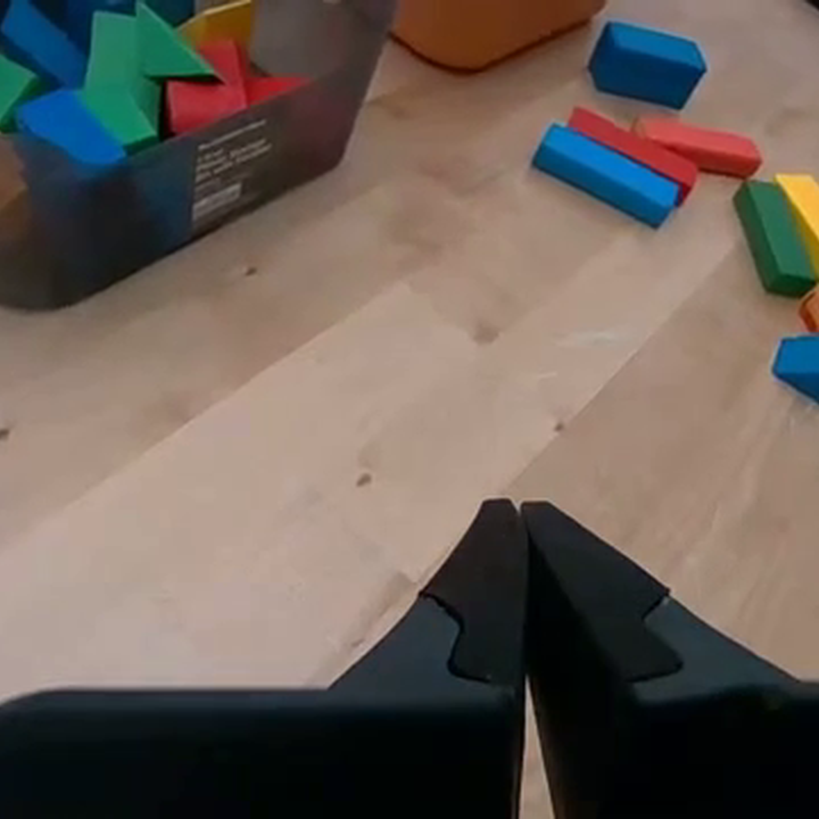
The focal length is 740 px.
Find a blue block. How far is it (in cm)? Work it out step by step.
Position in the image: (576, 160)
Edge pixels: (543, 143), (673, 209)
Size in the image = √((673 - 543)² + (209 - 143)²) = 146 px
True size ≈ 7.5 cm
Depth = focal length × true size / size in the image = 740 × 7.5 / 146 = 38.0 cm
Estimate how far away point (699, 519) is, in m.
0.29
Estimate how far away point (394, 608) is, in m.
0.24
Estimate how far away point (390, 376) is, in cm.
28.9
